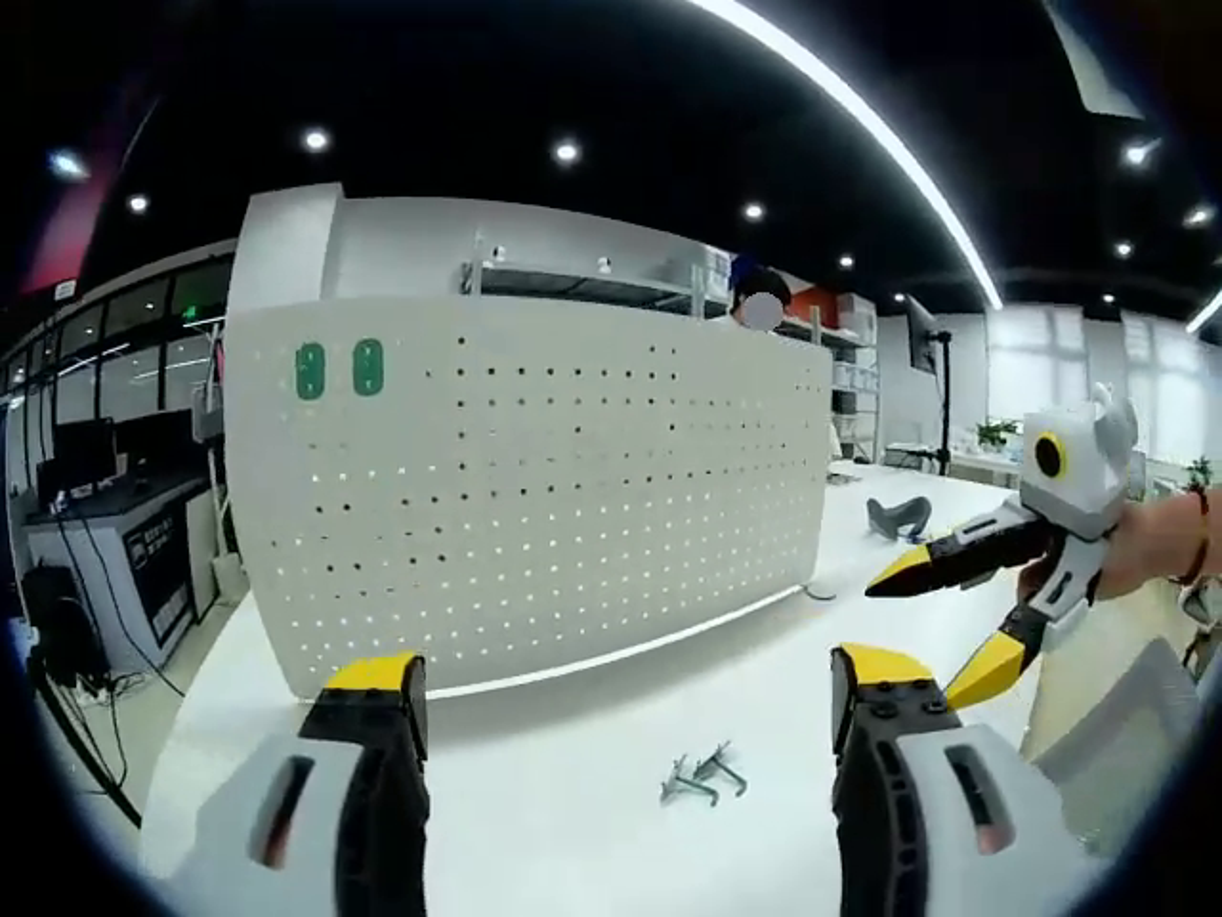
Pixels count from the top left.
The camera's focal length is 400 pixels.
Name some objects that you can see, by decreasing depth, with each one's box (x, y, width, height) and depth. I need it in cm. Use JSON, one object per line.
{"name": "metal shelving unit", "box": [777, 317, 103, 143], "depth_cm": 417.9}
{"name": "metal shelving unit", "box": [460, 237, 267, 80], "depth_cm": 199.8}
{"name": "black computer monitor", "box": [905, 296, 34, 78], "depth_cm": 154.5}
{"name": "dark gray plastic object", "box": [867, 497, 65, 44], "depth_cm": 77.2}
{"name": "white pegboard", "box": [225, 296, 606, 401], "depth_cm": 32.9}
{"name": "green plastic holder", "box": [353, 338, 31, 59], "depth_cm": 26.2}
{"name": "green plastic holder", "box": [296, 342, 31, 59], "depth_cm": 23.7}

